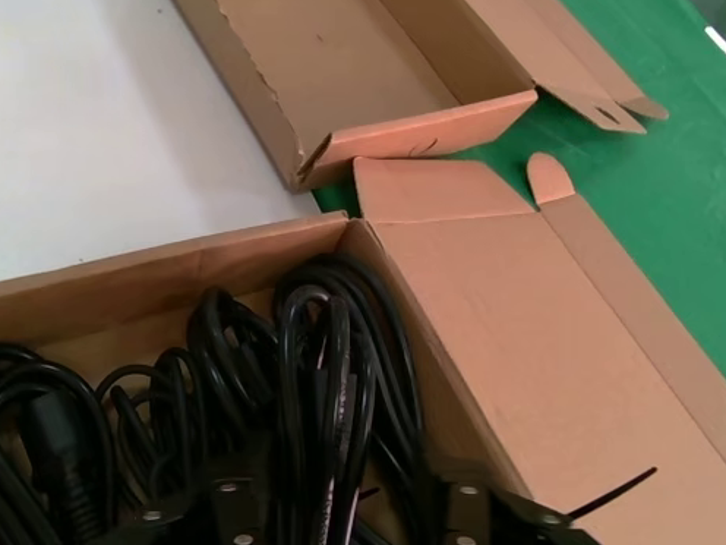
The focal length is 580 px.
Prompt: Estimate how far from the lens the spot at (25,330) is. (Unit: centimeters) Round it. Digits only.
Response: 22

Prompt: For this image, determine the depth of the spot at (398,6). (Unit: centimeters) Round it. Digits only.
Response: 46

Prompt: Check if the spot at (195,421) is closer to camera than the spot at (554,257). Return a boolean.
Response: True

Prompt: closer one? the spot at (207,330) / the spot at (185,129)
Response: spot at (207,330)

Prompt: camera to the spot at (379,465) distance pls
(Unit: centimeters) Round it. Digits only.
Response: 26

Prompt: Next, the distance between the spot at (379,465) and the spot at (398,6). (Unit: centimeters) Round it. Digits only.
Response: 36

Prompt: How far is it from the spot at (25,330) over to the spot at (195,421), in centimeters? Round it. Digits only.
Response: 8

